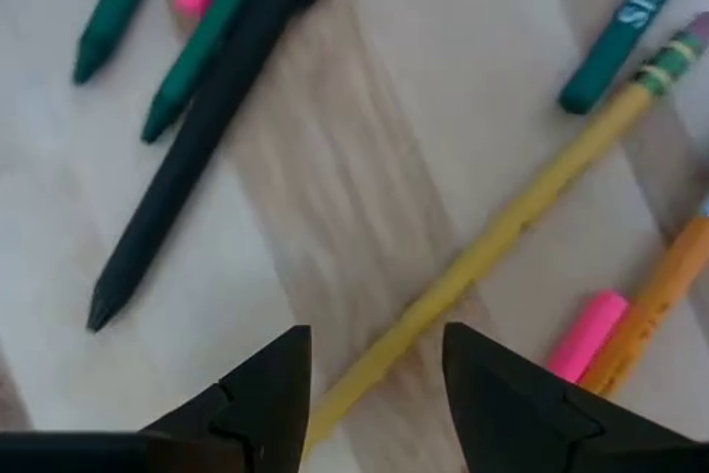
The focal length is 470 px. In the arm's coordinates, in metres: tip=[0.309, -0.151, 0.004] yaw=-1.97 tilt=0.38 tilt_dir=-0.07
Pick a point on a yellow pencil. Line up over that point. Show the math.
Yellow pencil: pixel (495, 248)
Spot straight below the gripper: (381, 341)
Offset right in the picture ≈ 0.028 m
Offset up in the picture ≈ 0.023 m
Picture right, in the arm's axes = (cos(yaw), sin(yaw)) = (cos(-1.97), sin(-1.97)) = (-0.389, -0.921)
Picture up, in the arm's axes = (-sin(yaw), cos(yaw)) = (0.921, -0.389)
Move = offset right × picture right + offset up × picture up = 0.028 × (-0.389, -0.921) + 0.023 × (0.921, -0.389) = (0.010, -0.035) m
Target = tip + move = (0.309, -0.151) + (0.010, -0.035) = (0.319, -0.186) m
Distance to move = √(0.010² + (-0.035)²) = 0.036 m
Lined up before the move (within 0.02 m)? 0.036 ≥ 0.02, so no
